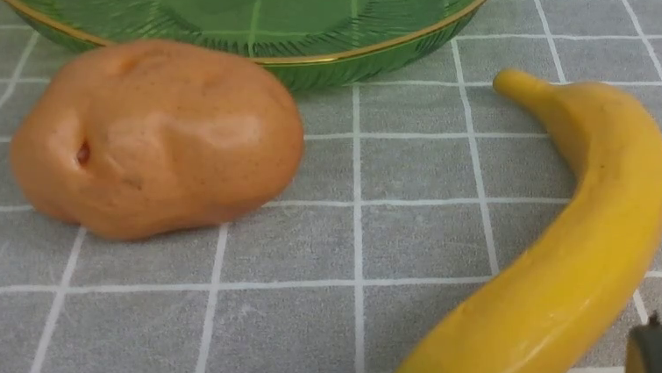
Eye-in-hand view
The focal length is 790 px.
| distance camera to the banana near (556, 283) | 22 centimetres. |
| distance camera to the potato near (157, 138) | 25 centimetres. |
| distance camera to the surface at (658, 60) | 37 centimetres. |
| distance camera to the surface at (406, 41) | 33 centimetres. |
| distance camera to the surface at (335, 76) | 34 centimetres. |
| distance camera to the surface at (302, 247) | 29 centimetres. |
